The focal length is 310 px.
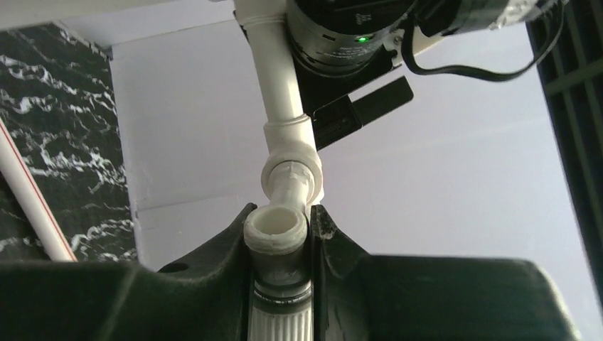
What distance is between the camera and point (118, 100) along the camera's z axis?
70.2cm

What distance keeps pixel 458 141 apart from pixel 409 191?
159 millimetres

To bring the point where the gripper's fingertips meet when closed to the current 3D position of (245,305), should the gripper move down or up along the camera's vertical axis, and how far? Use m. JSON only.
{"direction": "down", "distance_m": 0.023}

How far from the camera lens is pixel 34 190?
40.4cm

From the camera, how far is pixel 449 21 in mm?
139

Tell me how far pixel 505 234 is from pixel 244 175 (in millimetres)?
589

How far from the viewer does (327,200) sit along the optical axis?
0.679 metres

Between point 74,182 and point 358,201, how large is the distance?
535 millimetres

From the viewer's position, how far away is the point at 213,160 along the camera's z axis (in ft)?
2.271

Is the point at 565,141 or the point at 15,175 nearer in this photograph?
the point at 15,175

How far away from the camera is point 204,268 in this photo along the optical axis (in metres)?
0.071

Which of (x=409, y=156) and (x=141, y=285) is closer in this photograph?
(x=141, y=285)

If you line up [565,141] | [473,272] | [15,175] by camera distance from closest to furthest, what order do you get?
[473,272] → [15,175] → [565,141]

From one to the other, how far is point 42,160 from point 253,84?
41.7 cm

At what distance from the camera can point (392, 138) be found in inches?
27.07

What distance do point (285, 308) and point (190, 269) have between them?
0.064m

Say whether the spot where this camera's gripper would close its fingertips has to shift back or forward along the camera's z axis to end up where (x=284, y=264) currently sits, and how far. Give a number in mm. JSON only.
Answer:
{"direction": "back", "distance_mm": 40}

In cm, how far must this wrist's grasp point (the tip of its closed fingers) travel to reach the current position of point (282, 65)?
9.1

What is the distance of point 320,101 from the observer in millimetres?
223

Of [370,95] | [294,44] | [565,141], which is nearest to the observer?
[294,44]

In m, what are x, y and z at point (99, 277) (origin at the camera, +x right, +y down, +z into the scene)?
(-0.022, 0.011, 0.032)

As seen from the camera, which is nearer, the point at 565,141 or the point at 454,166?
the point at 454,166

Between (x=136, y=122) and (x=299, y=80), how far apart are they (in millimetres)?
614

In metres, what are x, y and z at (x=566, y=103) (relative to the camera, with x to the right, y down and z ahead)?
(1.574, -0.419, 1.815)

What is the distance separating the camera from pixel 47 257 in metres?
0.433

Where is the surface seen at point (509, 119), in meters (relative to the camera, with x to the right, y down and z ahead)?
(0.466, -0.121, 0.686)

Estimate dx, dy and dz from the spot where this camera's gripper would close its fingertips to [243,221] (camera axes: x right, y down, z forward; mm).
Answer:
(-14, 0, -35)
